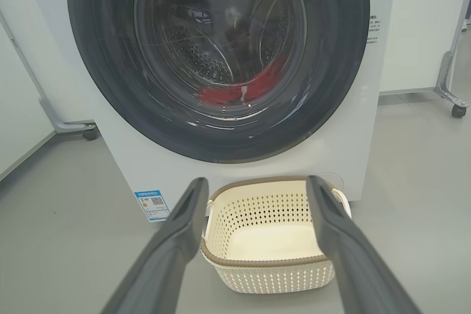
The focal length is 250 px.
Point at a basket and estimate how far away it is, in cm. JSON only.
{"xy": [278, 280], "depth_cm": 41.2}
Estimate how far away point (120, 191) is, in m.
0.726
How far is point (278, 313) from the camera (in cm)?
45.6
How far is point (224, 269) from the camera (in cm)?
39.0
